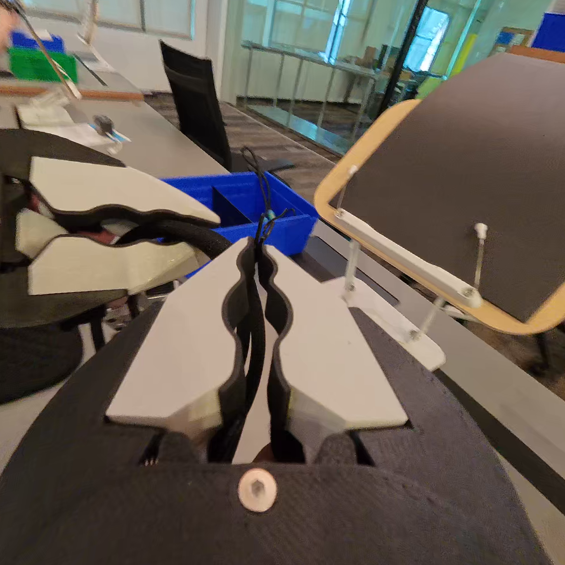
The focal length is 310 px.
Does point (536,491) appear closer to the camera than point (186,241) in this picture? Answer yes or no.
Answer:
No
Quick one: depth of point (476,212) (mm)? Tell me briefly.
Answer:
Depth: 410 millimetres.
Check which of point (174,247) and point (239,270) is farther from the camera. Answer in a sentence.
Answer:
Point (174,247) sits farther back.
